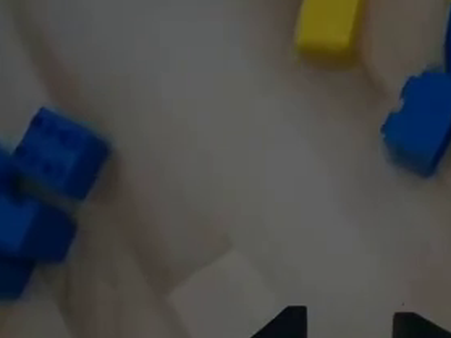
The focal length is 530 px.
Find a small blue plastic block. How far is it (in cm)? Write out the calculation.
Pixel: (62, 152)
Edges: (25, 136), (97, 172)
Span in pixels = sqrt((97 - 25)**2 + (172 - 136)**2) = 80 px
Actual span ~ 3.6 cm
Depth = focal length * actual span / span in pixels = 530 * 3.6 / 80 = 23.9 cm
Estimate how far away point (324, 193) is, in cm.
23.5
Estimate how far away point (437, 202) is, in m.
0.225
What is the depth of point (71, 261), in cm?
25.5
